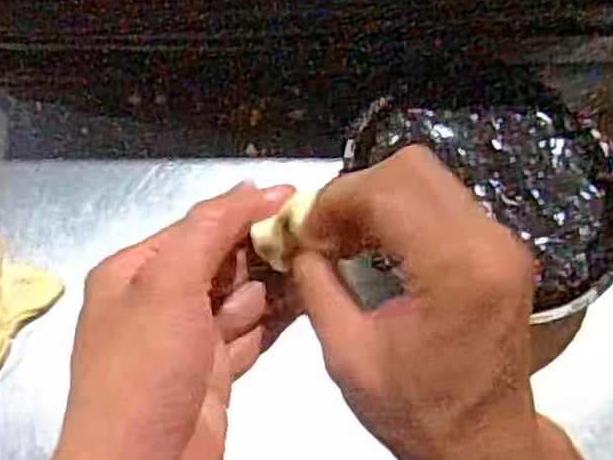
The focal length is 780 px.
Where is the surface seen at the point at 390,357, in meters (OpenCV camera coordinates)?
(0.029, 0.045, 0.287)

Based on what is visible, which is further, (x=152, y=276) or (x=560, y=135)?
(x=560, y=135)

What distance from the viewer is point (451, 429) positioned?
28.0 cm

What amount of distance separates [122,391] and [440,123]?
16.42 inches

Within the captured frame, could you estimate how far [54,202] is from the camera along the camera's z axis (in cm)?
61.0

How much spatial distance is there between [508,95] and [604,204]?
0.112 meters

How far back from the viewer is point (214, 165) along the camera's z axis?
0.629 metres

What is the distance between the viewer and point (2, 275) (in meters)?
0.569

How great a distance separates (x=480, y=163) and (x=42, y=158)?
35.5cm

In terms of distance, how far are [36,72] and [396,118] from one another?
29.4 cm

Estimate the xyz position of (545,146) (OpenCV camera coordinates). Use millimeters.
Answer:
(181, -65, 611)

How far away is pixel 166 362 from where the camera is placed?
0.264 m

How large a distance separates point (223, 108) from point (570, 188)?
0.900ft

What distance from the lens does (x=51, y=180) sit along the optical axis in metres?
0.624

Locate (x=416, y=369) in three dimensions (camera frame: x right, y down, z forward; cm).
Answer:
(3.7, 4.7, 28.0)

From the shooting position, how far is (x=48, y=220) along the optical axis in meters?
0.600

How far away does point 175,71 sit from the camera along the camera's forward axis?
0.628 meters

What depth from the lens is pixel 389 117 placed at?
59.5cm

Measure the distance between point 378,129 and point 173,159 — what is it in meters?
0.174

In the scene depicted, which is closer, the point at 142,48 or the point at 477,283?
the point at 477,283
